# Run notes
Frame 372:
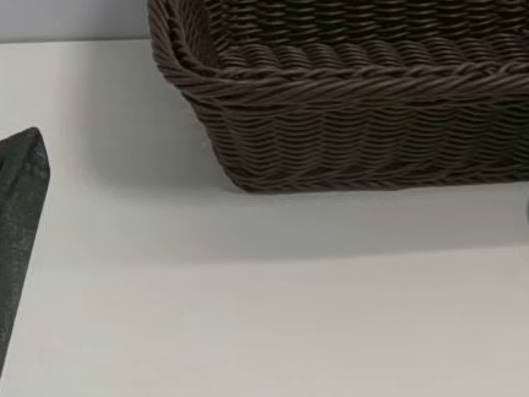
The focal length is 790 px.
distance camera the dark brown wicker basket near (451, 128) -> Roughly 0.392 metres.
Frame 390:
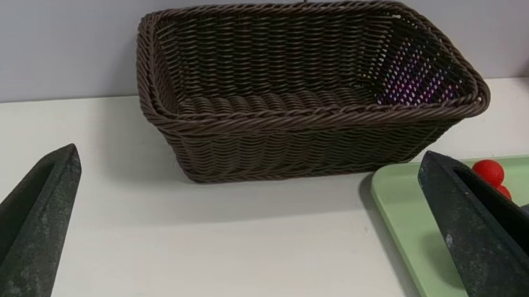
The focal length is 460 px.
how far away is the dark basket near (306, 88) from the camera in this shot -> Roughly 0.556 metres.
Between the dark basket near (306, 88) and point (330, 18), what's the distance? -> Roughly 0.084 metres.
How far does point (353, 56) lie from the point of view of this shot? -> Roughly 0.549 metres.
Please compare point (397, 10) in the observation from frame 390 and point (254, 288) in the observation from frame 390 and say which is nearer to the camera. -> Point (254, 288) in the observation from frame 390.
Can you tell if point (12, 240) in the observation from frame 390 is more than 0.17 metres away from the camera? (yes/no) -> No.
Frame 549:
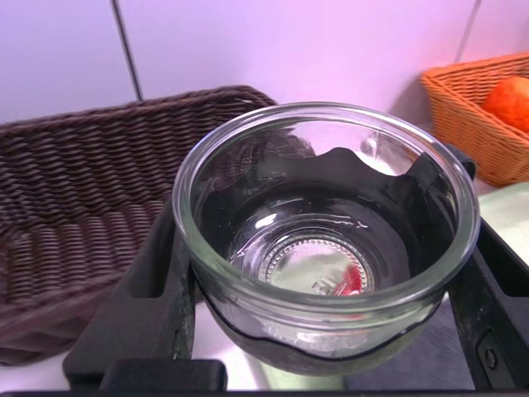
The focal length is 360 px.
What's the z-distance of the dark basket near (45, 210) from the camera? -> Roughly 0.346 metres.
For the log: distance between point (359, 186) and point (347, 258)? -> Roughly 0.027 metres.
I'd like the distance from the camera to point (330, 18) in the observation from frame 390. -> Roughly 0.516 metres.
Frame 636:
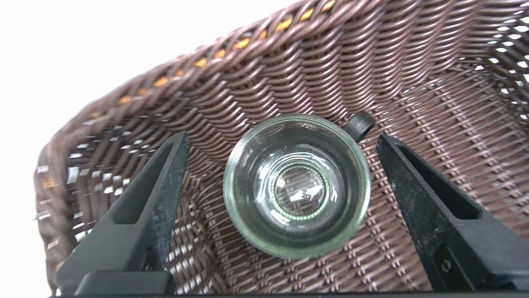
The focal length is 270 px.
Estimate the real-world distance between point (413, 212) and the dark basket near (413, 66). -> Roughly 0.118 metres.
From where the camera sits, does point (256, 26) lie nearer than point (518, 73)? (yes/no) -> Yes.
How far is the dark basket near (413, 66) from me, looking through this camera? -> Roughly 0.175 metres.
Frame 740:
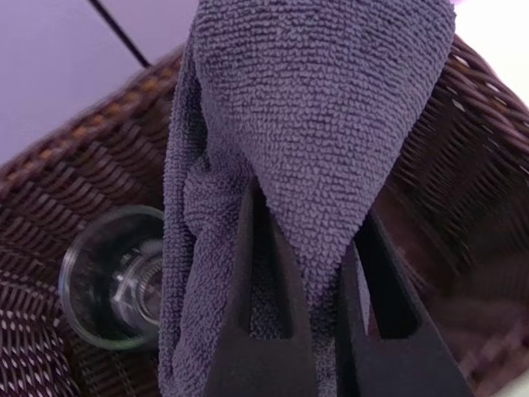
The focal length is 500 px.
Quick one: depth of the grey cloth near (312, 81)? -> Roughly 0.098 metres.
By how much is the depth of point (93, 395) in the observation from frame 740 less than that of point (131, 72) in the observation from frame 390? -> 0.236 metres.
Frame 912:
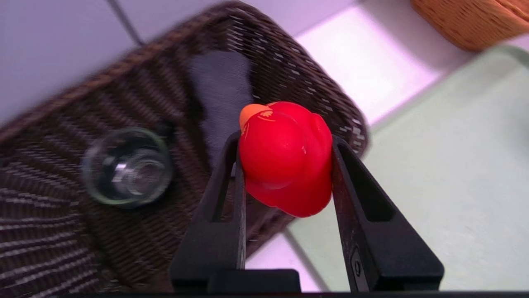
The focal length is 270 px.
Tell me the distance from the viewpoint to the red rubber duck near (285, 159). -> Roughly 0.097 metres.
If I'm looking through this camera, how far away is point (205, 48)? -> Roughly 0.268 metres.
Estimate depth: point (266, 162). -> Roughly 0.097 metres.
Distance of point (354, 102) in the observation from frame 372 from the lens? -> Roughly 0.354 metres.
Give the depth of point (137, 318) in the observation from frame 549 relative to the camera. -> Roughly 0.075 metres.
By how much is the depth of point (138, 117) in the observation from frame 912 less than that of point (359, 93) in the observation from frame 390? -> 0.273 metres.
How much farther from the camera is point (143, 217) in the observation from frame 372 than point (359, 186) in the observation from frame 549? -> 0.294 metres.
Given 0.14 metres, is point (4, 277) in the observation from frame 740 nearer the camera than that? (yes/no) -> No.
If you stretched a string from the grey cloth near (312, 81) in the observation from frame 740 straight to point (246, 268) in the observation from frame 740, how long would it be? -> Roughly 0.039 metres.
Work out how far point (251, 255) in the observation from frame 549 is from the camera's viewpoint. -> Roughly 0.131 metres.
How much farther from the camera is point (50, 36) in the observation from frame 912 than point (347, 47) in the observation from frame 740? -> 0.096 metres.
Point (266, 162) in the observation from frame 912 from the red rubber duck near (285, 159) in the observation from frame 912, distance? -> Roughly 0.007 metres.
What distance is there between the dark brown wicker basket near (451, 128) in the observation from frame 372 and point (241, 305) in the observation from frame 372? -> Roughly 0.135 metres.
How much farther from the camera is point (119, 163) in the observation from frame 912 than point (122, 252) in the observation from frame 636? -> 0.203 metres.
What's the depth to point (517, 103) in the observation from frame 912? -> Roughly 0.327 metres.
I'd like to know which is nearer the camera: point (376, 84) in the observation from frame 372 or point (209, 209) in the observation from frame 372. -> Point (376, 84) in the observation from frame 372.
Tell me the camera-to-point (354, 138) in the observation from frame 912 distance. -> Roughly 0.210 metres.
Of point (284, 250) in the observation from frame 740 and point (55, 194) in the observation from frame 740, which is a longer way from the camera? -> Point (55, 194) in the observation from frame 740.
